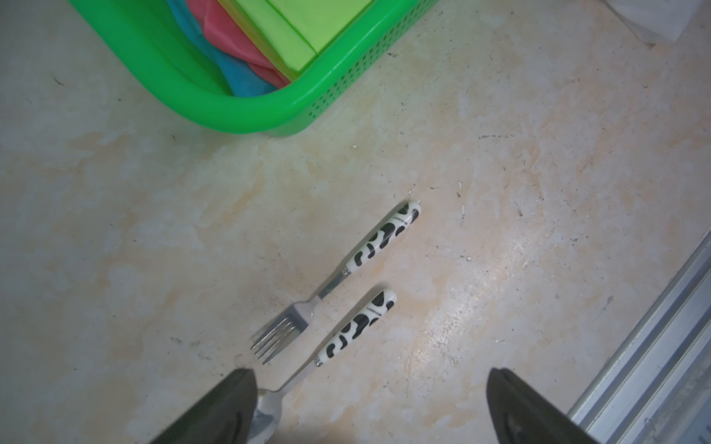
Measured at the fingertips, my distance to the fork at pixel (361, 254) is 0.118 m.
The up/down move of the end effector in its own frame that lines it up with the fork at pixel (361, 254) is 0.022 m down.
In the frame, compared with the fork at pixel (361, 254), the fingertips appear lower.
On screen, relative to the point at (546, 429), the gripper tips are higher.
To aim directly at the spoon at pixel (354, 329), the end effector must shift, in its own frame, down.
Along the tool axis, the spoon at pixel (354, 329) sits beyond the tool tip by 0.086 m.
